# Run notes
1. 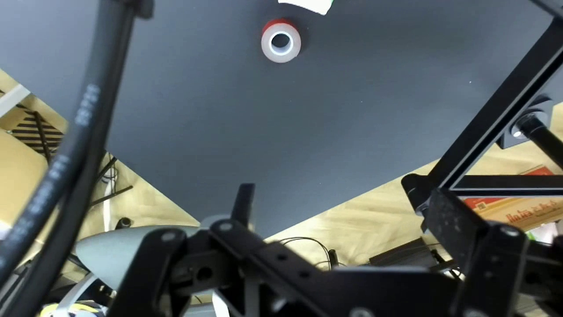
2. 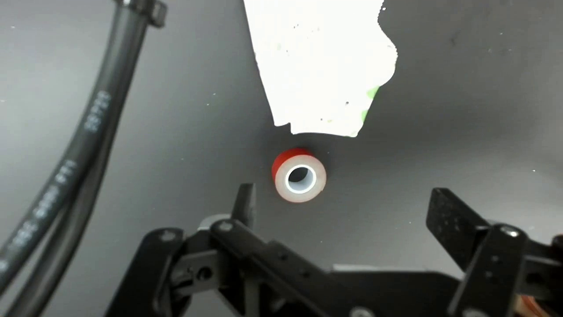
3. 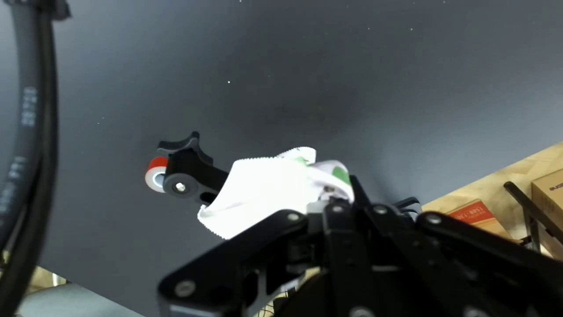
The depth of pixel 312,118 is 18.7 inches.
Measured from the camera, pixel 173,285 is 3.4 inches away.
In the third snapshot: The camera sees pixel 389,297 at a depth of 3.4 inches.
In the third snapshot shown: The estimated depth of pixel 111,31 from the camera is 14.6 inches.
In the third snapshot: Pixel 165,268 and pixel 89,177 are 10.2 inches apart.
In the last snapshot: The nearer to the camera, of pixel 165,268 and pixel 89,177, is pixel 89,177.
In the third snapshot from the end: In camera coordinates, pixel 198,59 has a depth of 18.1 inches.
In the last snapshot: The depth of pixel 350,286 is 3.1 inches.
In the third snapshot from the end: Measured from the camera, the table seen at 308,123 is 21.3 inches away.
